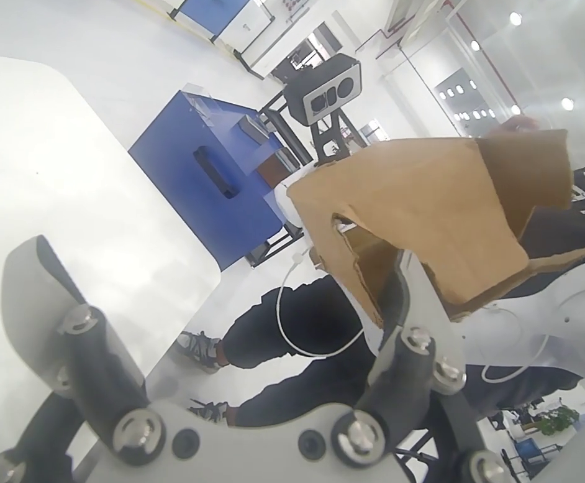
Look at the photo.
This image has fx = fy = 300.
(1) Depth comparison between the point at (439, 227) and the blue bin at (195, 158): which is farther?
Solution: The blue bin at (195, 158).
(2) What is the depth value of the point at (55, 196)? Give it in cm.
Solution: The point at (55, 196) sits about 40.9 cm away.
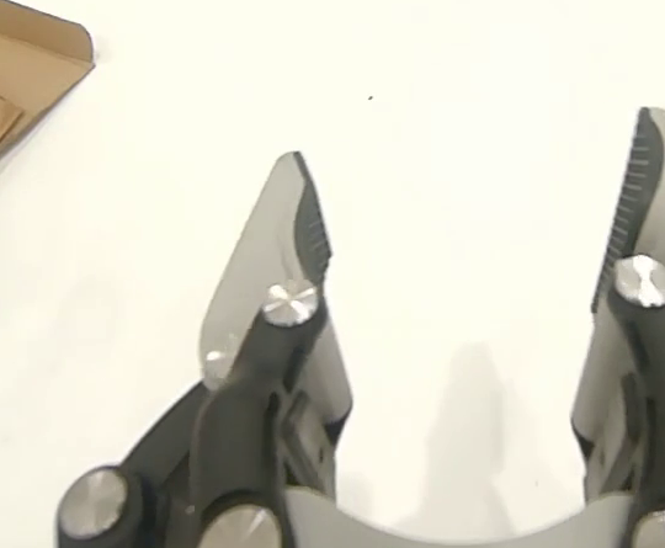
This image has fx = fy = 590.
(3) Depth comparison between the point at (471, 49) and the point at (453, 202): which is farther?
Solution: The point at (471, 49).
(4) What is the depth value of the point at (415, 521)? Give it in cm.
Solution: The point at (415, 521) sits about 23.5 cm away.
